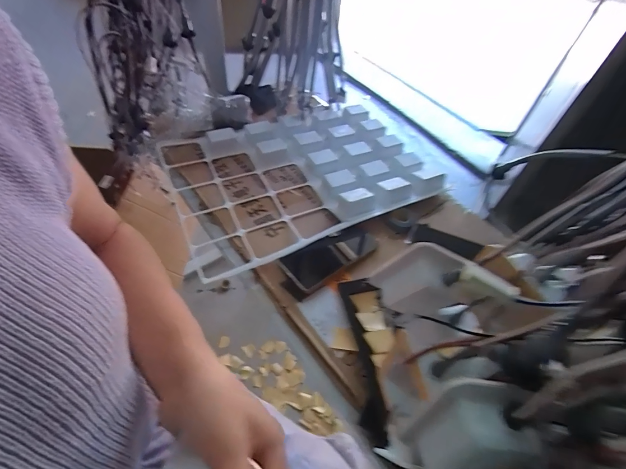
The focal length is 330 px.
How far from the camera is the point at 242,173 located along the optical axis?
645 mm

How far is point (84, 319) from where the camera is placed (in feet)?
0.795

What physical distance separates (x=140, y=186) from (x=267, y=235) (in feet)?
1.351

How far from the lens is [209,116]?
701 millimetres

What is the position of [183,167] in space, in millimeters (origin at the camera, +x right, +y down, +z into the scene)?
(-248, -128, 624)

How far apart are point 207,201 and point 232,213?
60mm

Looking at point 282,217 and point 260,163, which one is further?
point 260,163

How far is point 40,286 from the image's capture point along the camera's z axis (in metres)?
0.230

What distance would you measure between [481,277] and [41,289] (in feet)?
0.961

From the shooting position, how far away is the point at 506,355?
186 mm

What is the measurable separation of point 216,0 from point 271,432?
0.775m

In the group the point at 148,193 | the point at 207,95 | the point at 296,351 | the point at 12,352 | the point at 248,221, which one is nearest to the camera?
the point at 12,352

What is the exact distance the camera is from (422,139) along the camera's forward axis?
1.740 m

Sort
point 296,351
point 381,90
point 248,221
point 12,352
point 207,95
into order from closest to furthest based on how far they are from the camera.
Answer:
point 12,352 → point 296,351 → point 248,221 → point 207,95 → point 381,90

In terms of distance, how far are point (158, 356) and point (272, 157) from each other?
480 mm

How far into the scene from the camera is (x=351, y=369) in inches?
16.80

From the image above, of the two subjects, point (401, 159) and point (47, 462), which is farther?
point (401, 159)

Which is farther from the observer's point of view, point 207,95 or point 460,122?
point 460,122

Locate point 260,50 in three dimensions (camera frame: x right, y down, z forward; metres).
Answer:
(-0.119, -0.421, 0.743)

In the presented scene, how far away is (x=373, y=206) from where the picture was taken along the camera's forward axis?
57.8 centimetres

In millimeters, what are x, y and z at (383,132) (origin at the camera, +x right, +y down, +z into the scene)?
(155, -227, 721)

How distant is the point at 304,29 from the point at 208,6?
0.223 meters

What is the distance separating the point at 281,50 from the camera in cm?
68.7
